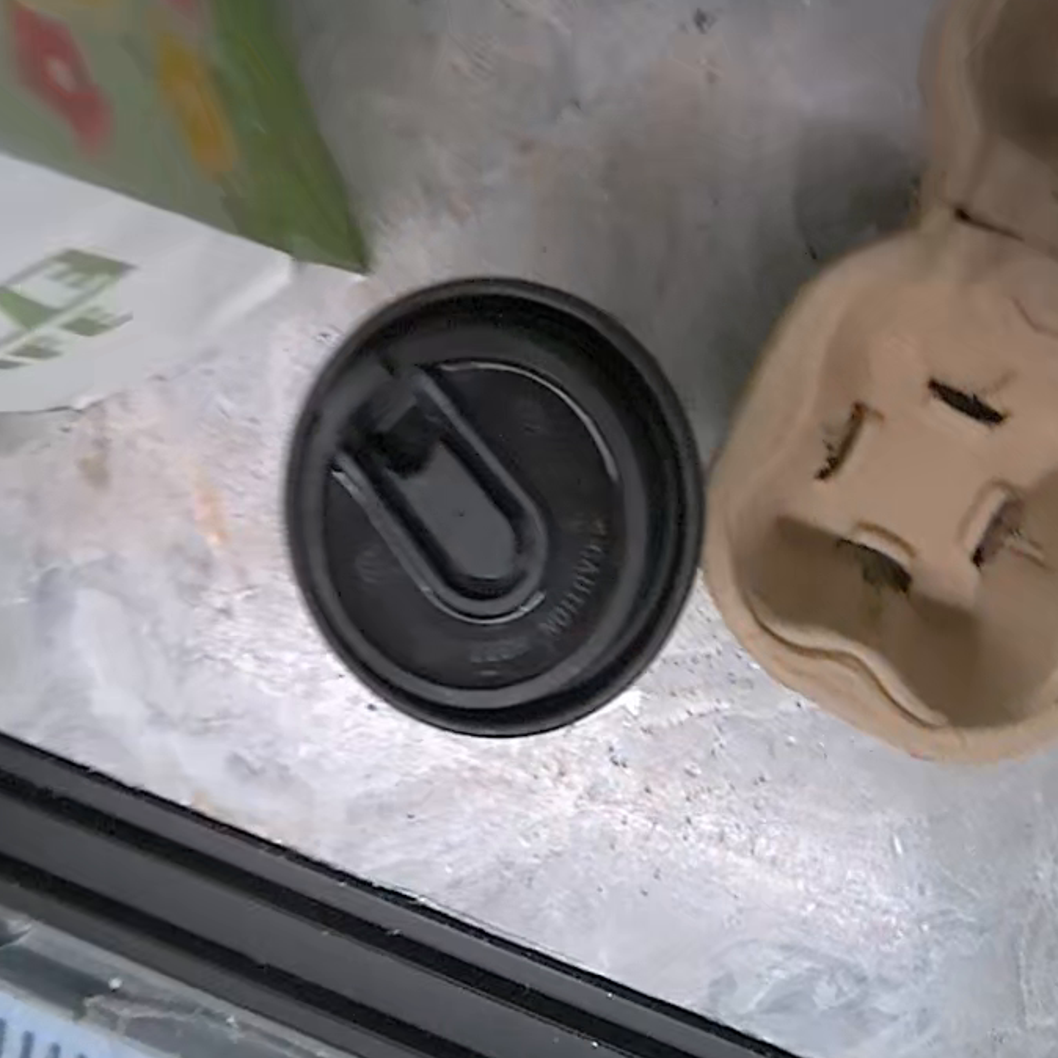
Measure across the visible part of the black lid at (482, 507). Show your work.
Physical size ~ 8.2 cm
Endpoints: (288, 507), (700, 507)
Apparent size = 700 - 288 = 412 px
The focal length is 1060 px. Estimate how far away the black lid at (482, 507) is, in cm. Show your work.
Distance = focal length * physical size / apparent size = 1060 * 8.2 / 412 = 21.1 cm
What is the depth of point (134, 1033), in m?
0.383
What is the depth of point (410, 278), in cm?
32.2
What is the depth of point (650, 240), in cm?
30.7
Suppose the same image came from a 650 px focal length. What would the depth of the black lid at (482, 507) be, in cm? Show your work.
Distance = focal length * physical size / apparent size = 650 * 8.2 / 412 = 12.9 cm
